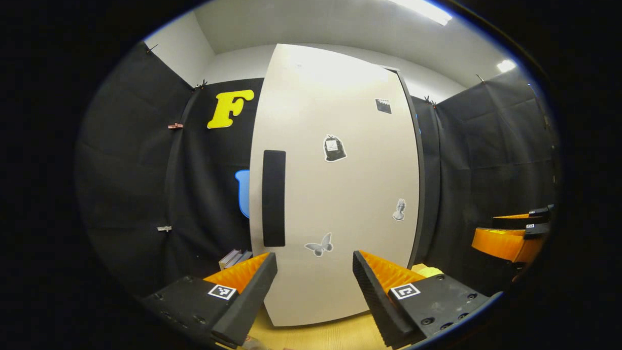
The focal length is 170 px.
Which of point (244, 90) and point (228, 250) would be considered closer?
point (228, 250)

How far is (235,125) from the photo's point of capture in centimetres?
87.9

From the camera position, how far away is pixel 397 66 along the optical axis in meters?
1.00

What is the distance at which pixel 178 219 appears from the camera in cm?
75.1

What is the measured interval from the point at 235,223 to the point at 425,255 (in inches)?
55.86

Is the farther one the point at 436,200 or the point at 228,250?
the point at 436,200

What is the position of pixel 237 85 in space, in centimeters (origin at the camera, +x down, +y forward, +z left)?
(-73.1, 92.1, 53.1)

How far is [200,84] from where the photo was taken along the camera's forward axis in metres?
0.90

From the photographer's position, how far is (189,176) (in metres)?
0.81

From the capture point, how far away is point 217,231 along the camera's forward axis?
2.582 feet

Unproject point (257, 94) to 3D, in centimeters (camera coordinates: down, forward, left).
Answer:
(-61.9, 92.7, 36.2)

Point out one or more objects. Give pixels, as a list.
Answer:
- beige cabinet door (340, 195)

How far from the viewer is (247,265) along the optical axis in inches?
4.30

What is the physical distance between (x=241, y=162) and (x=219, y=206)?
0.32 m

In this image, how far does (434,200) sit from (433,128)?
0.64 meters

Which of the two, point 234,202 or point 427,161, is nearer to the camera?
point 234,202

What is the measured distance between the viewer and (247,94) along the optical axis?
3.013 feet

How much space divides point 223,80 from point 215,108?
330mm
